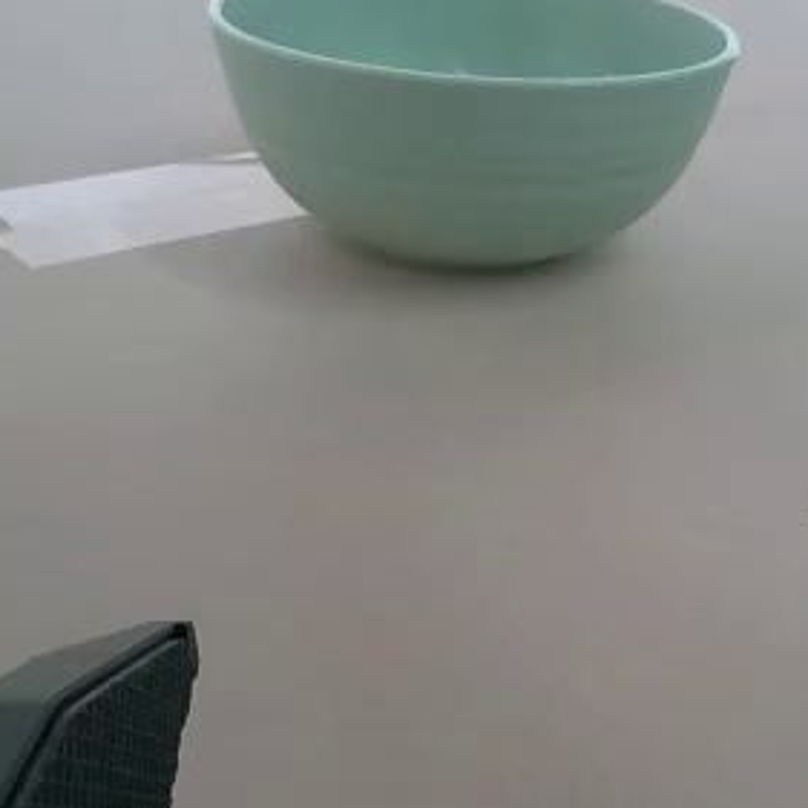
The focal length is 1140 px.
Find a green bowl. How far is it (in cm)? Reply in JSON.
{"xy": [473, 107], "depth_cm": 24.8}
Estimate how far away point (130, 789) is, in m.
0.09
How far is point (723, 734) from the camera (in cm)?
17.3
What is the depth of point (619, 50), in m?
0.34
